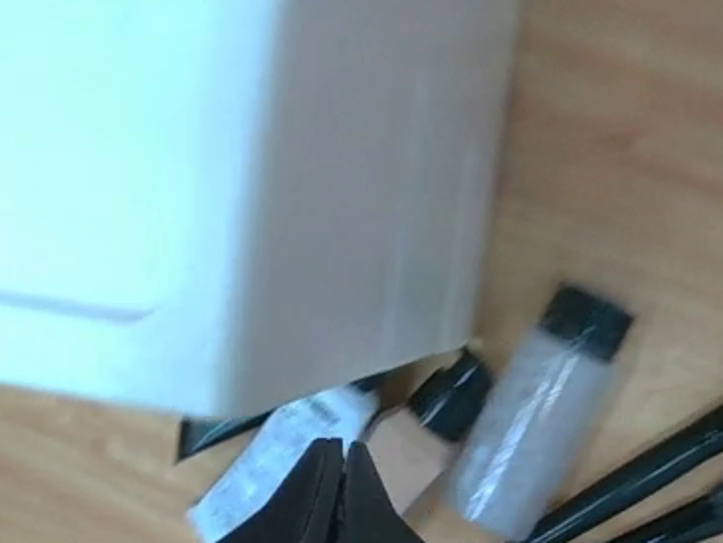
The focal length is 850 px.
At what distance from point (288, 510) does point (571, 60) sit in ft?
0.854

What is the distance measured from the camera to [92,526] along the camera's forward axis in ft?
1.194

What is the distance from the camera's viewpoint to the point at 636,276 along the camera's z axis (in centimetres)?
31.4

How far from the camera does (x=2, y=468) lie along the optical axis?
14.79 inches

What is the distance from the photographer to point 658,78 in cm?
31.6

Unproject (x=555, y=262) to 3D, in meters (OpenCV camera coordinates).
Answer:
(0.073, -0.003, 0.322)

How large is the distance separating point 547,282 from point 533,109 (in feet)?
0.214

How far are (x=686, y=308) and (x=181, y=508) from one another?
218 mm

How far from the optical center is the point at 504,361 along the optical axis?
0.323m

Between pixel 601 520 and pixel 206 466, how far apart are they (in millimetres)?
160

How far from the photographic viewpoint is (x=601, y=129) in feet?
1.050

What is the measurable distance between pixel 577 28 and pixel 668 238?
85 millimetres

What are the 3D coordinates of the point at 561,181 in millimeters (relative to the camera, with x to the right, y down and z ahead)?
(75, -33, 323)

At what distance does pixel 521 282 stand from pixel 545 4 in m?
0.104

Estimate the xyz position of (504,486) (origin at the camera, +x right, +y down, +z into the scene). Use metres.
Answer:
(0.050, 0.076, 0.293)

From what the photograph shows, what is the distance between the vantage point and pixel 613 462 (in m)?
0.312

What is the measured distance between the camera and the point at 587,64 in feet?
1.059

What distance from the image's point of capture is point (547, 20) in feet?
1.073
